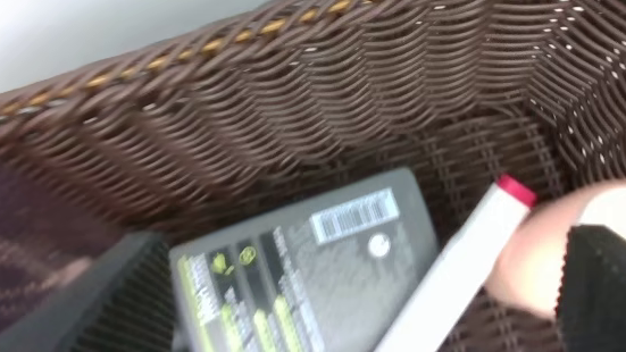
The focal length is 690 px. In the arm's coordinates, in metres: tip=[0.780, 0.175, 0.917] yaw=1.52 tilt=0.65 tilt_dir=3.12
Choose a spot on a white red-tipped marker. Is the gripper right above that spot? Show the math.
White red-tipped marker: pixel (459, 267)
Spot straight below the gripper: (362, 255)
Gap right in the image ≈ 0.032 m
Gap up in the image ≈ -0.004 m
Image right, in the arm's axes = (cos(yaw), sin(yaw)) = (cos(1.52), sin(1.52)) = (0.051, 0.999)
Image up, in the arm's axes = (-sin(yaw), cos(yaw)) = (-0.999, 0.051)
Move = gap right · image right + gap up · image up = 0.032 · (0.051, 0.999) + (-0.004) · (-0.999, 0.051) = (0.006, 0.032) m
Goal = tip + move = (0.780, 0.175) + (0.006, 0.032) = (0.786, 0.207) m
Length of the move = √(0.006² + 0.032²) = 0.033 m
Lined up (within 0.02 m)? 0.033 ≥ 0.02, so no
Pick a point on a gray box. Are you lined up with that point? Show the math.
Gray box: pixel (307, 273)
Spot straight below the gripper: (362, 255)
Gap right in the image ≈ -0.021 m
Gap up in the image ≈ -0.006 m
Image right, in the arm's axes = (cos(yaw), sin(yaw)) = (cos(1.52), sin(1.52)) = (0.051, 0.999)
Image up, in the arm's axes = (-sin(yaw), cos(yaw)) = (-0.999, 0.051)
Move = gap right · image right + gap up · image up = -0.021 · (0.051, 0.999) + (-0.006) · (-0.999, 0.051) = (0.005, -0.021) m
Goal = tip + move = (0.780, 0.175) + (0.005, -0.021) = (0.785, 0.154) m
Length of the move = √(0.005² + (-0.021)²) = 0.022 m
Lined up (within 0.02 m)? 0.022 ≥ 0.02, so no
